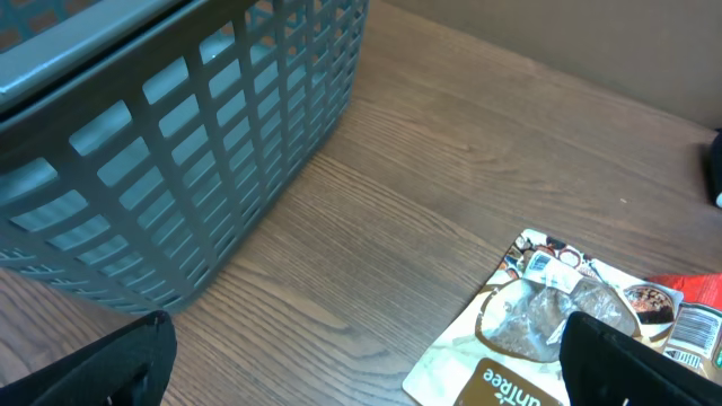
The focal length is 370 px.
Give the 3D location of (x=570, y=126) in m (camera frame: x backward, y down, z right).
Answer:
(-0.526, -0.112, 0.300)

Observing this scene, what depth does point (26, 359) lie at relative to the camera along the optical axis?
12.26 inches

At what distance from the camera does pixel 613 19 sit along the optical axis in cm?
52.8

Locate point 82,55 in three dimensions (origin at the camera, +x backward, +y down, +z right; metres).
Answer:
(-0.131, -0.054, -0.102)

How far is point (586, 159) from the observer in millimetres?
492

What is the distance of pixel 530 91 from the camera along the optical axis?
564 mm

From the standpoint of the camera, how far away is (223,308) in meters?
0.348

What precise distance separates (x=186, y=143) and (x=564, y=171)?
0.449m

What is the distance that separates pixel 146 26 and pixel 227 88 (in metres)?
0.070

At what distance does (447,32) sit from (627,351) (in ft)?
2.185

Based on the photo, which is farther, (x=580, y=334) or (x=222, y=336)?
(x=222, y=336)

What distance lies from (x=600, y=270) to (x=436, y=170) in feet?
0.687

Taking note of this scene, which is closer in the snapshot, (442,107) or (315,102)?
(315,102)

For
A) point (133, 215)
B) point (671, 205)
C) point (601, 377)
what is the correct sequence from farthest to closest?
1. point (671, 205)
2. point (133, 215)
3. point (601, 377)

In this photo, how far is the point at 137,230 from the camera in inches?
8.43

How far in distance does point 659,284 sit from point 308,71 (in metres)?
0.401

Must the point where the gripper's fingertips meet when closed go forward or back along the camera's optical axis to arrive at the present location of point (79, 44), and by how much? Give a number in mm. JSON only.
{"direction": "forward", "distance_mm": 36}

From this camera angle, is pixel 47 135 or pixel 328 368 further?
pixel 328 368

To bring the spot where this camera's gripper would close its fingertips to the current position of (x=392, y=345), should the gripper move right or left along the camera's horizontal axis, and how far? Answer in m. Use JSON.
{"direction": "right", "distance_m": 0.028}

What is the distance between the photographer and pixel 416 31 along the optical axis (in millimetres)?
635

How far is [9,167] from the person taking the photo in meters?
0.131

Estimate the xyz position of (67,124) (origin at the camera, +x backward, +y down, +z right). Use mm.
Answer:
(-141, -31, -115)

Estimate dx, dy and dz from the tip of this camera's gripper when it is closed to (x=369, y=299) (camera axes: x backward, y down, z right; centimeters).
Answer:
(-26.7, 6.0, 0.7)

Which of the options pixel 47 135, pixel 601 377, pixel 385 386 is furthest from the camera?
pixel 385 386

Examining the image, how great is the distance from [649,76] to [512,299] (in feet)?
1.489

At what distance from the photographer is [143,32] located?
0.153 meters

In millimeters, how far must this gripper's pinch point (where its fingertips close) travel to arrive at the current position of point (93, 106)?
141
